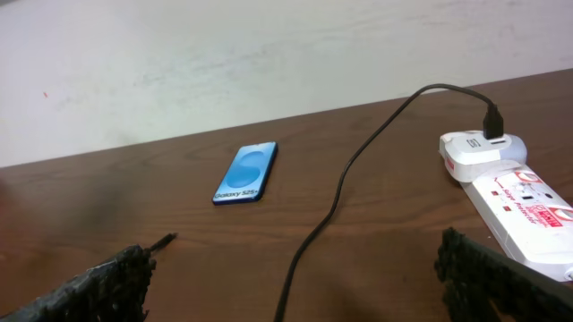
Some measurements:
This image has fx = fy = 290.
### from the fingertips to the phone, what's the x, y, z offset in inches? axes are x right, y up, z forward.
(-2.3, 0.4, 13.9)

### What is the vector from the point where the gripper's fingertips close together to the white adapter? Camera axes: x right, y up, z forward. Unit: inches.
(7.5, 1.8, 7.8)

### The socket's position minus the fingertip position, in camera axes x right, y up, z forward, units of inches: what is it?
(8.4, -0.2, 6.2)

